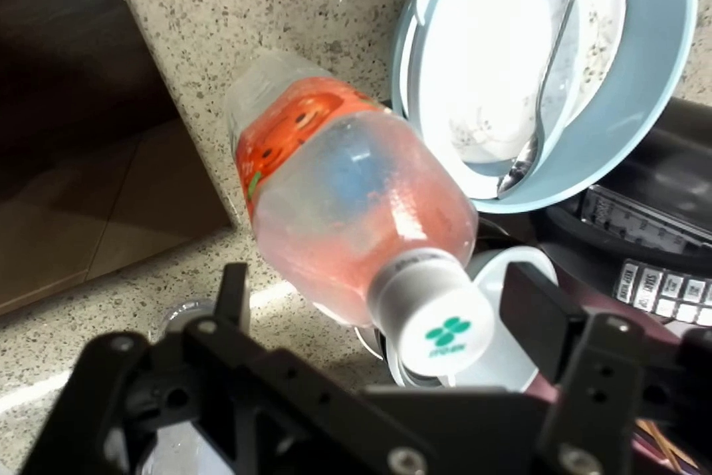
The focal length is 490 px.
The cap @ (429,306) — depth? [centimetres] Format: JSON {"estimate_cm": 13.3}
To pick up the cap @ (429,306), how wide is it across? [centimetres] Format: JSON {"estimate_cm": 2.9}
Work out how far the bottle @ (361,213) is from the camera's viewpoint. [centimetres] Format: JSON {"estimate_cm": 16.2}
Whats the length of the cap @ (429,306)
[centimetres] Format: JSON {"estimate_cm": 4.1}
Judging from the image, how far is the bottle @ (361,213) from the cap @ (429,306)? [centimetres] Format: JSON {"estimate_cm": 4.2}
